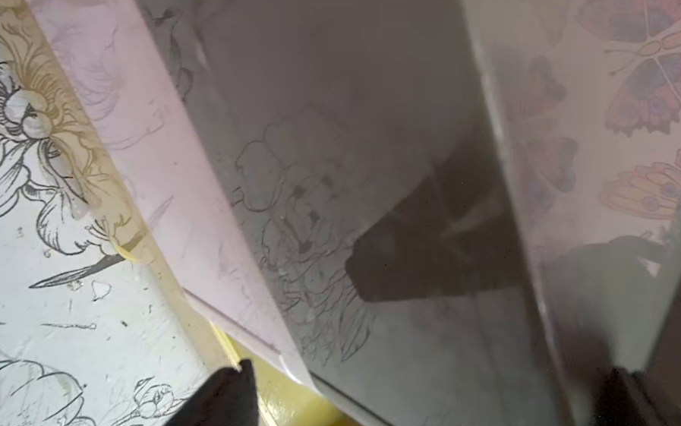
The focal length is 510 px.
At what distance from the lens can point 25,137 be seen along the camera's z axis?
221mm

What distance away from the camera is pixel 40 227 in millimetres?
228

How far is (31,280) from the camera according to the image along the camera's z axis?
0.229 meters

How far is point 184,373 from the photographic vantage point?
0.873 ft

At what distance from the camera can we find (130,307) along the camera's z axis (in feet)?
0.821

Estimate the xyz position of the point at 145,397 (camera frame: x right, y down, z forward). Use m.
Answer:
(-0.081, 0.071, 0.259)

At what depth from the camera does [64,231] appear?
23.2 centimetres

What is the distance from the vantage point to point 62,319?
0.778ft

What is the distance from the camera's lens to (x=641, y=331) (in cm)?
11.3

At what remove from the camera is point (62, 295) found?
0.236 meters
